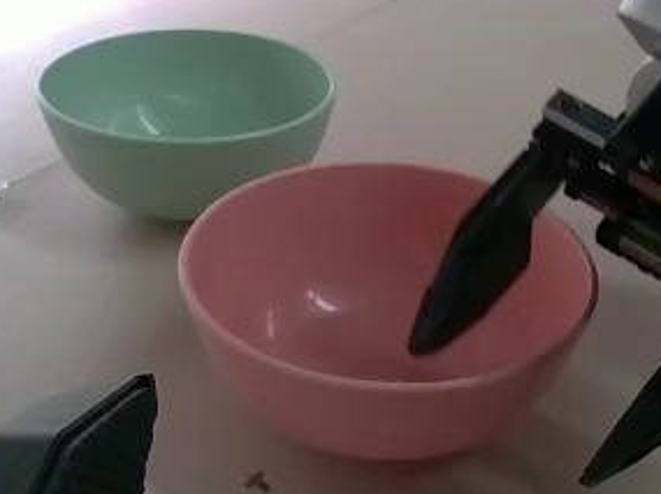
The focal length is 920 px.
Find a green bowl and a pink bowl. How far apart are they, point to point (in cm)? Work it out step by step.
Green bowl: at (168, 119), depth ≈ 46.1 cm
Pink bowl: at (307, 270), depth ≈ 34.4 cm
Gap in the image plane ≈ 11.2 cm
Depth gap = 46.1 - 34.4 = 11.7 cm
Distance = sqrt(gap in the image plane^2 + depth gap^2) = sqrt(11.2^2 + 11.7^2) = 16.2 cm
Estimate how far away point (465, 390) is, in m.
0.249
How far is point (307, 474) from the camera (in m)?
0.287
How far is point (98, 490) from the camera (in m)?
0.083
